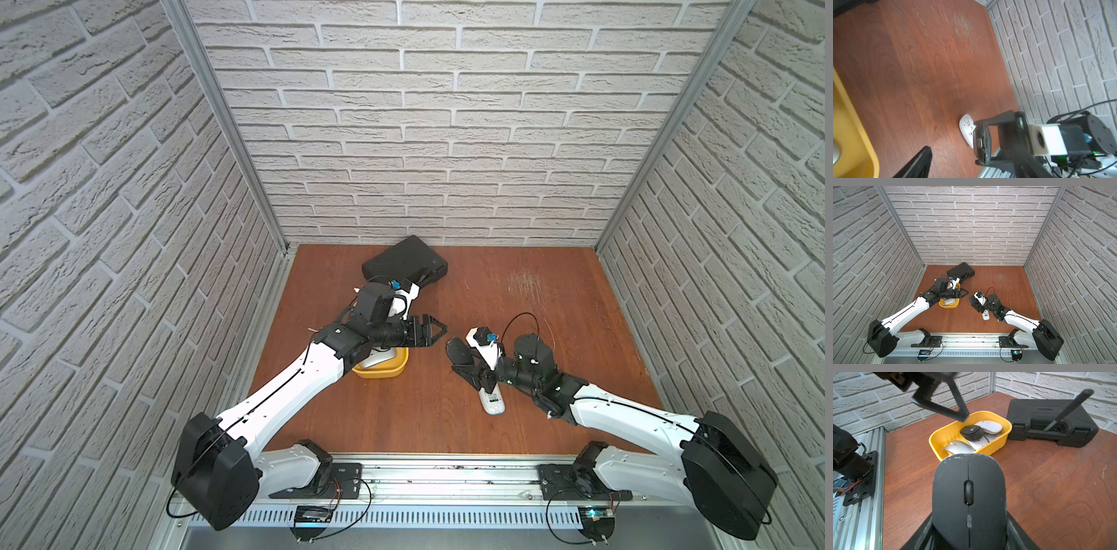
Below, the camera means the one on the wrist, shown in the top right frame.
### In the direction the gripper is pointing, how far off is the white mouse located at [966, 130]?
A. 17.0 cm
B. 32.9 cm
A.

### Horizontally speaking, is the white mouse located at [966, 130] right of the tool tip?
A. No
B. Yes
A.

